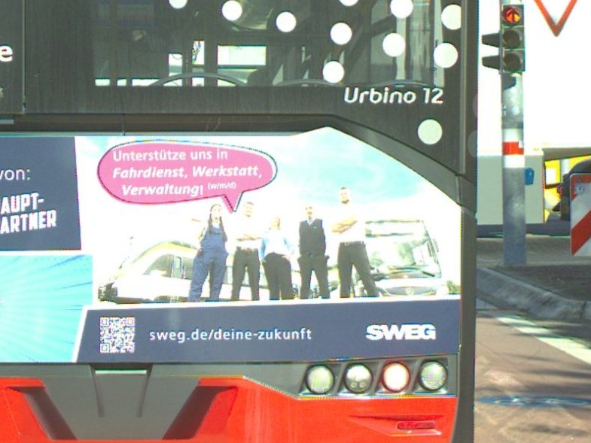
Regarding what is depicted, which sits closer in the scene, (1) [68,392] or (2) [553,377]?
(1) [68,392]

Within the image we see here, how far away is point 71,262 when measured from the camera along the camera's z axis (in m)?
9.04

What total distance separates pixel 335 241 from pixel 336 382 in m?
0.50

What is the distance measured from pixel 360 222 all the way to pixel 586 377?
27.7ft

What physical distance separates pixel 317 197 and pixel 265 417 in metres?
0.79

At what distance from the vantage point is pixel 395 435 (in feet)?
30.0

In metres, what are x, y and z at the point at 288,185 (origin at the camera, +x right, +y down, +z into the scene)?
(-0.02, -0.13, 9.05)

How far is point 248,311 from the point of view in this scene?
9059 mm

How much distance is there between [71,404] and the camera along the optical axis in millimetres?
9068

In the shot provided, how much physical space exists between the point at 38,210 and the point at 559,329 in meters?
13.0

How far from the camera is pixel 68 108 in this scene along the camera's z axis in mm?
9019

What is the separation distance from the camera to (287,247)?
9.07 meters

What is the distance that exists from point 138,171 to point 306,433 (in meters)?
1.15

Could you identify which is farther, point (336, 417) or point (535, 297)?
point (535, 297)

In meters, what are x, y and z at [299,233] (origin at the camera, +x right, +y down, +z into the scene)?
(0.01, 0.04, 9.11)

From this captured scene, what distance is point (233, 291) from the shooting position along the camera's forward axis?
9043 millimetres

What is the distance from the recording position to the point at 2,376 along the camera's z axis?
29.7 feet

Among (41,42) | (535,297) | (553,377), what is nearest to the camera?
(41,42)

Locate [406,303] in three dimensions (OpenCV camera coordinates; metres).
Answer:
(0.39, 0.29, 9.14)

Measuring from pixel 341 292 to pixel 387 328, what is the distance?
8.3 inches

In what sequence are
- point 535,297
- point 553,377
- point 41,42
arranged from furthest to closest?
point 535,297, point 553,377, point 41,42

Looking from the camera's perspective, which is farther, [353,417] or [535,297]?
[535,297]

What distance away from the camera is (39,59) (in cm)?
901
